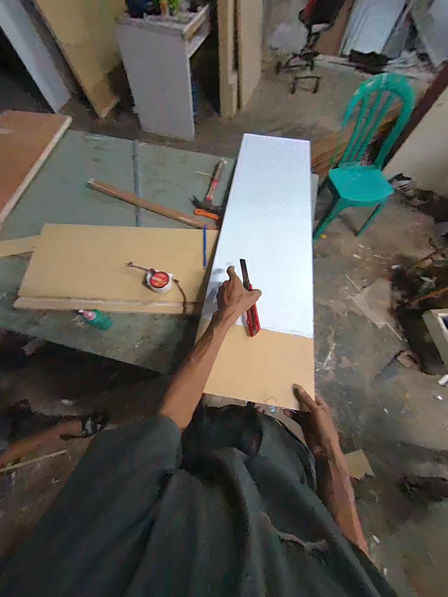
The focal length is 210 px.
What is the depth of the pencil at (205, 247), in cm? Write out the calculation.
Edge pixels: (205, 227), (205, 267)
Real span across the line of sight ≈ 13.5 cm
Span in the image = 267 − 227 = 40 px
Distance = focal length × real span ÷ span in the image = 210 × 13.5 ÷ 40 = 70.9 cm
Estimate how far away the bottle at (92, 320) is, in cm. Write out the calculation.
Edge pixels: (78, 310), (111, 327)
Real span across the line of sight ≈ 10.0 cm
Span in the image = √((111 − 78)² + (327 − 310)²) = 37 px
Distance = focal length × real span ÷ span in the image = 210 × 10.0 ÷ 37 = 56.8 cm
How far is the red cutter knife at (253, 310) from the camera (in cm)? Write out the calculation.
Edge pixels: (242, 258), (255, 335)
Real span across the line of sight ≈ 20.4 cm
Span in the image = √((255 − 242)² + (335 − 258)²) = 78 px
Distance = focal length × real span ÷ span in the image = 210 × 20.4 ÷ 78 = 54.9 cm
